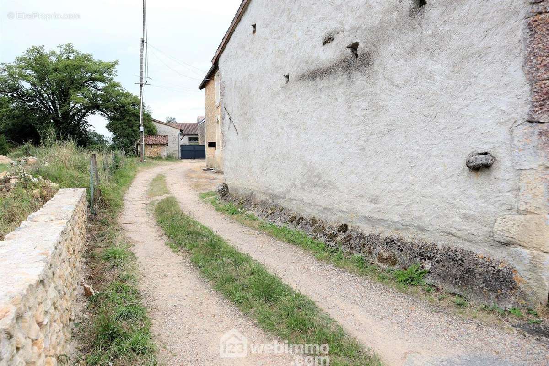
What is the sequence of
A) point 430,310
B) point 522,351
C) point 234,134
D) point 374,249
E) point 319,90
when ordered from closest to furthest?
point 522,351 < point 430,310 < point 374,249 < point 319,90 < point 234,134

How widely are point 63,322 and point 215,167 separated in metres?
16.4

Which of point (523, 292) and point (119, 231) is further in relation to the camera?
point (119, 231)

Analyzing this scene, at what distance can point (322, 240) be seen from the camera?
228 inches

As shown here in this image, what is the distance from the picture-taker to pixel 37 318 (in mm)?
2047

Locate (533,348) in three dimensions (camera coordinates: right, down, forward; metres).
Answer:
(2.41, 1.54, 2.79)

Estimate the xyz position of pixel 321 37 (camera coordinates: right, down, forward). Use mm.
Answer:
(957, -2945, 6035)

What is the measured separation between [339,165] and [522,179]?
2795 mm

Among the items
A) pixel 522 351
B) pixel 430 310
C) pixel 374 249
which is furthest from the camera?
pixel 374 249

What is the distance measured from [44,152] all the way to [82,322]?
27.5ft

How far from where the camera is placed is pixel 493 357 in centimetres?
272

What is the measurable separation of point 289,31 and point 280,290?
5914mm

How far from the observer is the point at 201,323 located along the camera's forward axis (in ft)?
11.1

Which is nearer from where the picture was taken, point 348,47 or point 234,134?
point 348,47

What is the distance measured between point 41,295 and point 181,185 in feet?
37.5

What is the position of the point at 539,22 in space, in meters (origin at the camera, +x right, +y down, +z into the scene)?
(2.81, -1.70, 3.17)

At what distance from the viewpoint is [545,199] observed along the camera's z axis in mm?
3129

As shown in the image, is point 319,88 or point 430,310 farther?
point 319,88

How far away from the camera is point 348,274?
4.61 metres

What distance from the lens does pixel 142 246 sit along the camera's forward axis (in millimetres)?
5891

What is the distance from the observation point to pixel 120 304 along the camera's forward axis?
3.52 meters

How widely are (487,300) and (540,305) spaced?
18.0 inches

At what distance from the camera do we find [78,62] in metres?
25.8
